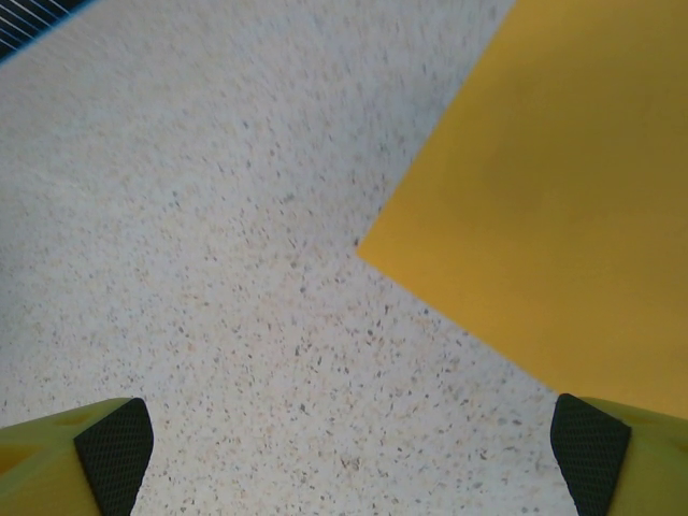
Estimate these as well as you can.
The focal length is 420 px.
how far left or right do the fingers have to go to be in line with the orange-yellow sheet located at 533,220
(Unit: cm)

For the orange-yellow sheet located at 533,220: 8.9 centimeters to the right.

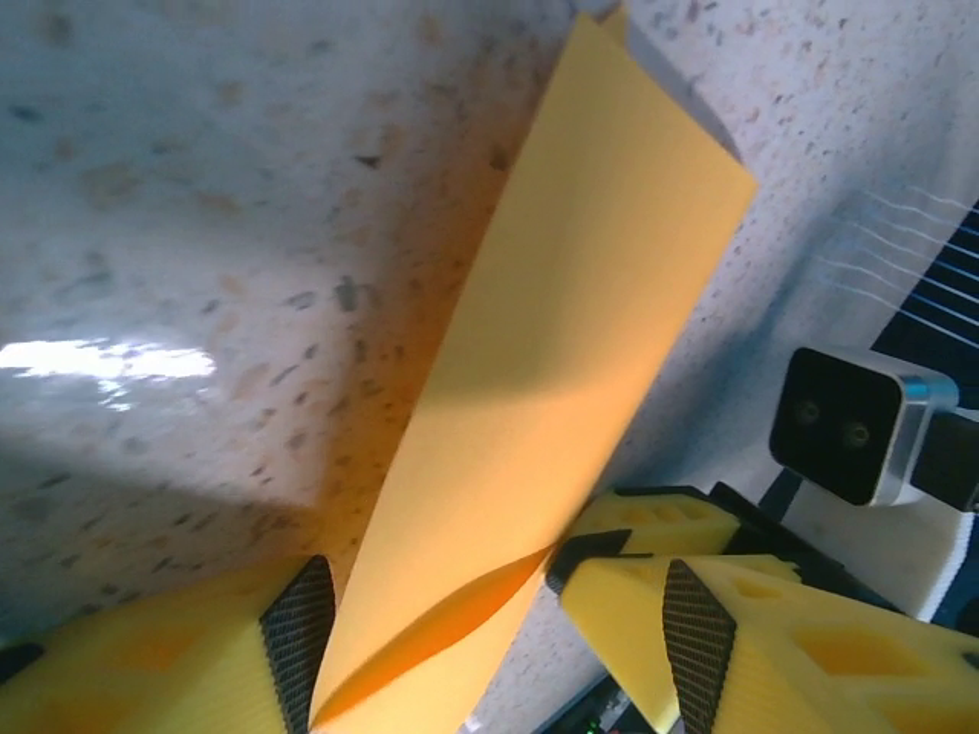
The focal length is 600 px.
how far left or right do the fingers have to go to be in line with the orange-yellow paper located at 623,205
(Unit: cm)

For the orange-yellow paper located at 623,205: 2.0 centimeters to the right.

